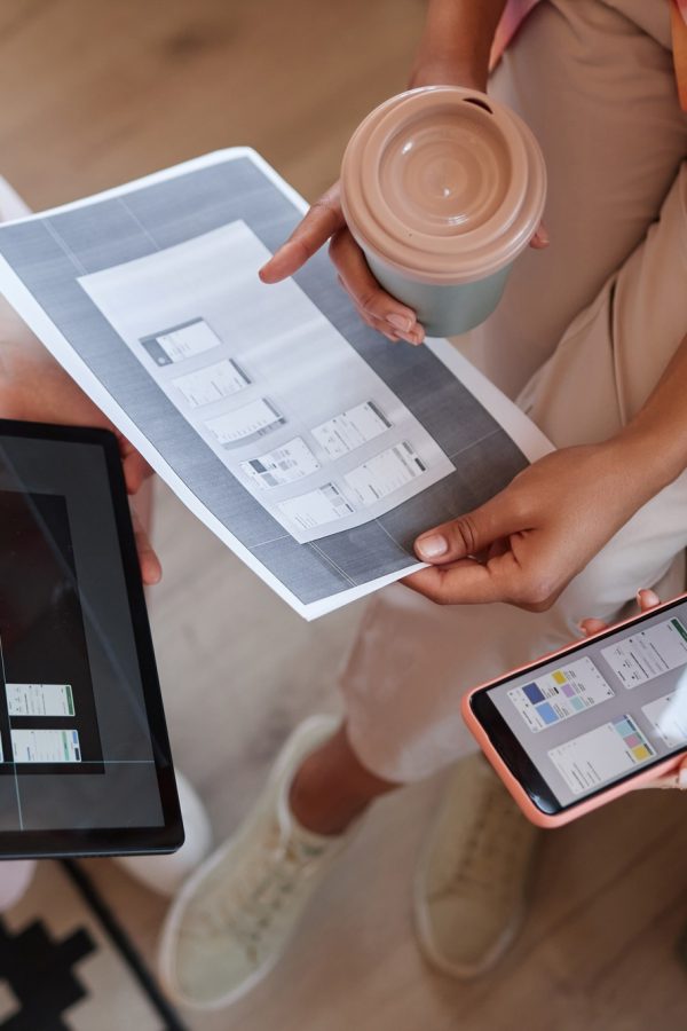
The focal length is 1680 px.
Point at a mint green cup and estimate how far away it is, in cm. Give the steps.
Location: (442, 201)
Edge pixels: (437, 86), (451, 333)
Span in pixels = √((451 − 437)² + (333 − 86)²) = 247 px
Actual span ≈ 12.0 cm
Depth = focal length × actual span / span in pixels = 1680 × 12.0 / 247 = 81.6 cm
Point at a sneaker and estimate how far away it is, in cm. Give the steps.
Location: (249, 892)
Edge pixels: (189, 1005), (336, 721)
Span in pixels = √((336 − 189)² + (1005 − 721)²) = 320 px
Actual span ≈ 22.1 cm
Depth = focal length × actual span / span in pixels = 1680 × 22.1 / 320 = 116.0 cm
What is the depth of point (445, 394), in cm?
90.8
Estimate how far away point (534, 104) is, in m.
0.955
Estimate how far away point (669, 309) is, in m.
0.896
